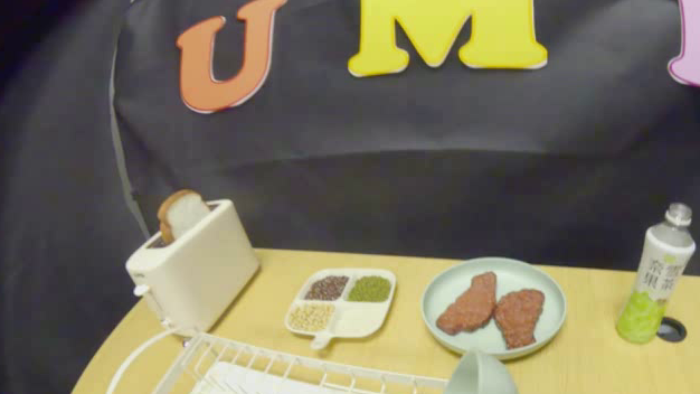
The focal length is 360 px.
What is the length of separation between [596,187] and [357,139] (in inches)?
18.74

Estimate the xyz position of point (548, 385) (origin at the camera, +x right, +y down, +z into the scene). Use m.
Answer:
(0.212, 0.242, 0.305)

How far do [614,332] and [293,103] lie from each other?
75.4 centimetres

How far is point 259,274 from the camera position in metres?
0.752

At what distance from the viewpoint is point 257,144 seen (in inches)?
32.15

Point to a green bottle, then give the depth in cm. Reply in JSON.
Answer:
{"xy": [654, 275], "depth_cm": 28.5}

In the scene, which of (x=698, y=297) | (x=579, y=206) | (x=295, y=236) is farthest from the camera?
(x=295, y=236)

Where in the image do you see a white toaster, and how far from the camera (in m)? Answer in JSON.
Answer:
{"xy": [195, 272], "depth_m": 0.547}

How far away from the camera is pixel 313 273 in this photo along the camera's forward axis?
27.38 inches

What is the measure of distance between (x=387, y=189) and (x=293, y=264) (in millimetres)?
264

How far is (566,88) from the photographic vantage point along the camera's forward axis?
0.527 meters

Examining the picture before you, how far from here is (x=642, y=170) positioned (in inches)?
19.98

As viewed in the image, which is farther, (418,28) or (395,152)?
(395,152)

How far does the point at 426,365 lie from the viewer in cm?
39.3

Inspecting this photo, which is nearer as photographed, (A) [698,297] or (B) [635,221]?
(A) [698,297]

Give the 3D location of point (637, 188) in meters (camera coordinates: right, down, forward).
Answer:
(0.522, -0.050, 0.522)

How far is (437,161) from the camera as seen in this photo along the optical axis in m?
0.673

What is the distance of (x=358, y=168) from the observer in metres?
0.746

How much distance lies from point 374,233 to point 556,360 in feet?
1.671
